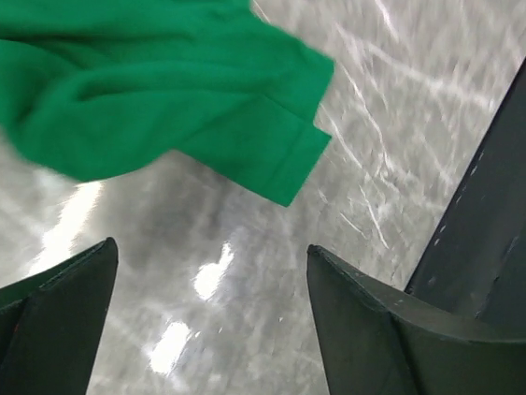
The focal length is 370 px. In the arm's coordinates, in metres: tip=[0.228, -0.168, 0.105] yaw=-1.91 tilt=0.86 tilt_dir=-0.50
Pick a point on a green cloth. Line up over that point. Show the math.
Green cloth: at (101, 77)
Going straight down, the gripper lands at: (190, 230)
Error right in the image ≈ -0.052 m
Error up in the image ≈ 0.089 m
Image right, in the arm's axes = (cos(yaw), sin(yaw)) = (cos(-1.91), sin(-1.91)) = (-0.333, -0.943)
Image up, in the arm's axes = (-sin(yaw), cos(yaw)) = (0.943, -0.333)
Move = error right × image right + error up × image up = -0.052 × (-0.333, -0.943) + 0.089 × (0.943, -0.333) = (0.101, 0.019) m
New position = tip + move = (0.228, -0.168) + (0.101, 0.019) = (0.329, -0.149) m
Length of the move = √(0.101² + 0.019²) = 0.103 m
Lined up before moving (within 0.02 m)? 0.103 ≥ 0.02, so no
